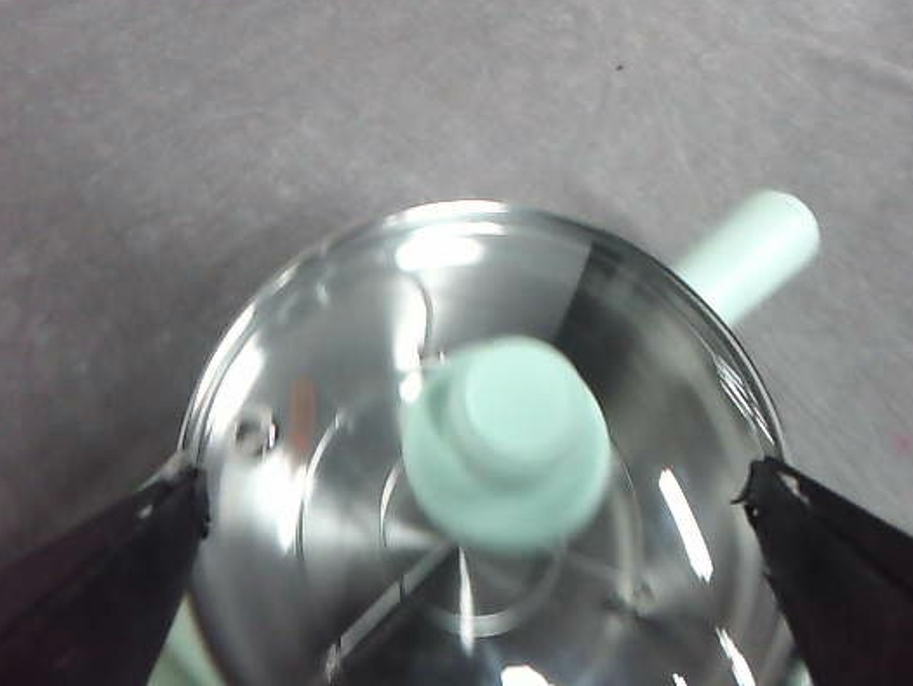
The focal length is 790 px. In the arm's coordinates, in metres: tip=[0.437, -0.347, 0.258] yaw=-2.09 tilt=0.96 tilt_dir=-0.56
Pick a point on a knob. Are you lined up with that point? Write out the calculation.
Knob: pixel (506, 439)
Spot straight below the gripper: (462, 640)
Gap right in the image: about 0.007 m
Gap up in the image: about 0.022 m
Image right, in the arm's axes = (cos(yaw), sin(yaw)) = (cos(-2.09), sin(-2.09)) = (-0.496, -0.868)
Image up, in the arm's axes = (-sin(yaw), cos(yaw)) = (0.868, -0.496)
Move = gap right * image right + gap up * image up = 0.007 * (-0.496, -0.868) + 0.022 * (0.868, -0.496) = (0.016, -0.017) m
New position = tip + move = (0.437, -0.347) + (0.016, -0.017) = (0.453, -0.364) m
Distance to move = sqrt(0.016^2 + (-0.017)^2) = 0.023 m
Lined up (within 0.02 m)? 0.023 >= 0.02, so no
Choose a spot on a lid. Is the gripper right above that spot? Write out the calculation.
Lid: pixel (326, 403)
Spot straight below the gripper: (462, 640)
Gap right in the image: about -0.040 m
Gap up in the image: about 0.056 m
Image right, in the arm's axes = (cos(yaw), sin(yaw)) = (cos(-2.09), sin(-2.09)) = (-0.496, -0.868)
Image up, in the arm's axes = (-sin(yaw), cos(yaw)) = (0.868, -0.496)
Move = gap right * image right + gap up * image up = -0.040 * (-0.496, -0.868) + 0.056 * (0.868, -0.496) = (0.068, 0.007) m
New position = tip + move = (0.437, -0.347) + (0.068, 0.007) = (0.505, -0.340) m
Distance to move = sqrt(0.068^2 + 0.007^2) = 0.068 m
Lined up (within 0.02 m)? 0.068 >= 0.02, so no
